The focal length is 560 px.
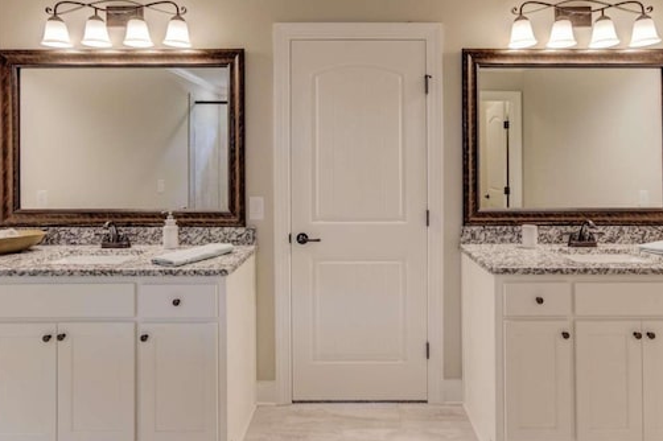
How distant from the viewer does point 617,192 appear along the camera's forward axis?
3.01 metres

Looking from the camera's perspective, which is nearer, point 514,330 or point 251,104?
point 514,330

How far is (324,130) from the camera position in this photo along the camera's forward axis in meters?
3.02

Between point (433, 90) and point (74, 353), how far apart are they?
2.13 metres

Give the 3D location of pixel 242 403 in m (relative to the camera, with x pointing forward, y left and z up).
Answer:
(2.74, 0.43, -0.88)

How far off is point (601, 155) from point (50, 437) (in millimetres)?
2987

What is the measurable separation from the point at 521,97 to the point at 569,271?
1079 millimetres

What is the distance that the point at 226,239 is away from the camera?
3.01 meters

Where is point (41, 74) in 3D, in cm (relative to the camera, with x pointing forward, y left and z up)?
(303, 156, 79)

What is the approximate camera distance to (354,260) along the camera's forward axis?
10.0 feet

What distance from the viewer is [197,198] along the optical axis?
119 inches

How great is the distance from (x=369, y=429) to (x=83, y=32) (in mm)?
2551

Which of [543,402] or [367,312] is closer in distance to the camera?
[543,402]

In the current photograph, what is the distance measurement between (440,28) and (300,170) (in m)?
1.08

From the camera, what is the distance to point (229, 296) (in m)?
2.44

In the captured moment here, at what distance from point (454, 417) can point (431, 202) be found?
1.12 m

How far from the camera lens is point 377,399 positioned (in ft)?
10.1

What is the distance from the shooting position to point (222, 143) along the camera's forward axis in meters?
3.01

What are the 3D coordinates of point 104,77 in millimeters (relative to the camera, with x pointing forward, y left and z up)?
(3027, 1222, 775)

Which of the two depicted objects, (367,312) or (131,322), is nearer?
(131,322)

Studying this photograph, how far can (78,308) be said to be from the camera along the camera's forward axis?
240cm
